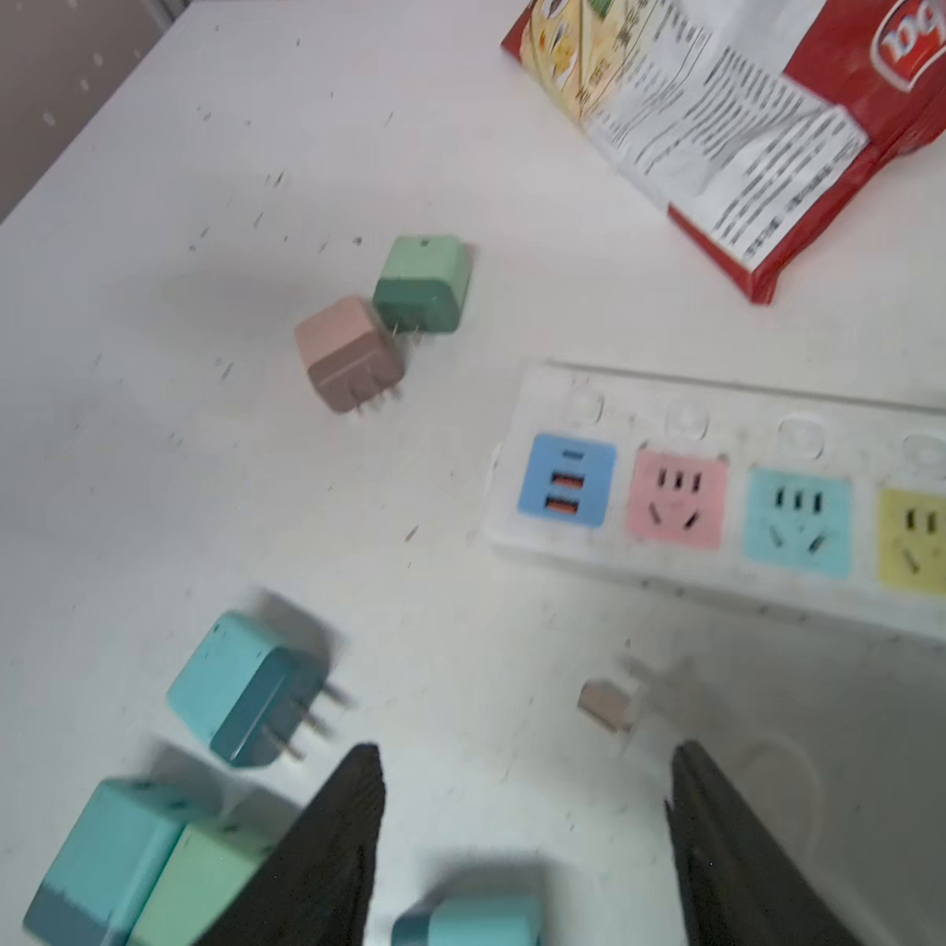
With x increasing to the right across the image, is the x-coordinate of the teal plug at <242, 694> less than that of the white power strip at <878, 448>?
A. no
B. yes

B

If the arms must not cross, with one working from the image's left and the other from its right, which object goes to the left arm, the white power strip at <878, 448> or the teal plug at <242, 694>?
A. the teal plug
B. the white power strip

A

